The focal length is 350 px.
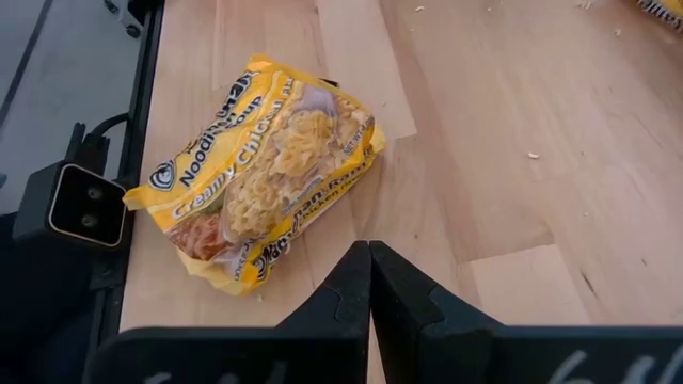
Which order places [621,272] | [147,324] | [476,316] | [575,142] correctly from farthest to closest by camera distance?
1. [147,324]
2. [575,142]
3. [621,272]
4. [476,316]

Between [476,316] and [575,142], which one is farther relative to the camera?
[575,142]

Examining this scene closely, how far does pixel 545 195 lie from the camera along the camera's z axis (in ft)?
0.558

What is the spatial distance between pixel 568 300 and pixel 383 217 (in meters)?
0.091

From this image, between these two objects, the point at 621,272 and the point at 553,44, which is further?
the point at 553,44

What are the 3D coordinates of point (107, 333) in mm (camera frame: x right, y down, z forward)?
(-138, 82, 204)

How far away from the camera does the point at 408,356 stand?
0.224 ft

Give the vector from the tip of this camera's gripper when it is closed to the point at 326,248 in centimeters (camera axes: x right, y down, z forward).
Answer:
(-1.8, 1.0, 8.0)

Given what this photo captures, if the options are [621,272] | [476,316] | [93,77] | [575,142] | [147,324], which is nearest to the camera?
[476,316]

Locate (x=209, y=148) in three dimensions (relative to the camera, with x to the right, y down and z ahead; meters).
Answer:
(-0.071, -0.026, 0.191)

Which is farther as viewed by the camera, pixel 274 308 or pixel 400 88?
pixel 400 88

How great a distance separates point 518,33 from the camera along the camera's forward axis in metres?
0.214

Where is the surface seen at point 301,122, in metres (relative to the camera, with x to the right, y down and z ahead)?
(-0.019, -0.038, 0.179)

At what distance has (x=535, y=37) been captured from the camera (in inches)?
8.24

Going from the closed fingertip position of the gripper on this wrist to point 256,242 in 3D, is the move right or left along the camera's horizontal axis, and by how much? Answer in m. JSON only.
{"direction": "left", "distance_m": 0.050}

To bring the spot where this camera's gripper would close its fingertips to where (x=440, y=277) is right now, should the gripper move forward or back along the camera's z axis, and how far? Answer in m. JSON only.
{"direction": "forward", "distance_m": 0.058}

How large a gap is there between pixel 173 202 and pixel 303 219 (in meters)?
0.074

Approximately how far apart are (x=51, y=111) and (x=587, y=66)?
2248 mm

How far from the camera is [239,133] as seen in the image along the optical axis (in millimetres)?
187

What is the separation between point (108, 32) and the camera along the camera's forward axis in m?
1.928

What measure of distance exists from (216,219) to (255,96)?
3.03 inches

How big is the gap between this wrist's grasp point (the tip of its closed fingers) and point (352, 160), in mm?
75

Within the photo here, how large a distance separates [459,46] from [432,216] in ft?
0.386

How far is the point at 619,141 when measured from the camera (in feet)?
0.562

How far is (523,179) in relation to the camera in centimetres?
17.6

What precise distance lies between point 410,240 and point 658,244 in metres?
0.106

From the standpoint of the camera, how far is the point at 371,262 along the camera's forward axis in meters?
0.089
